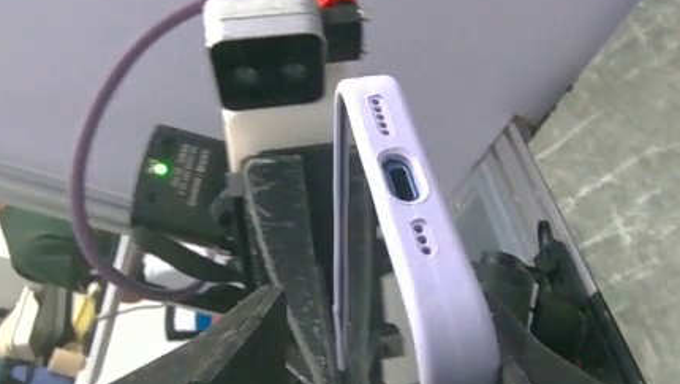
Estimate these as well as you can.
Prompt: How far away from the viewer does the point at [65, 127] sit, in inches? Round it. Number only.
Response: 30

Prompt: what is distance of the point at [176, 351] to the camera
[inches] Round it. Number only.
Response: 4

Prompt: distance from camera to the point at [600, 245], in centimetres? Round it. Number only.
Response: 64

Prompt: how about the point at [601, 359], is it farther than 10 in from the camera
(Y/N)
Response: Y.

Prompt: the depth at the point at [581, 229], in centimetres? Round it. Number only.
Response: 67

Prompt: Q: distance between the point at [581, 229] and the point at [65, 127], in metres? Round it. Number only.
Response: 0.56

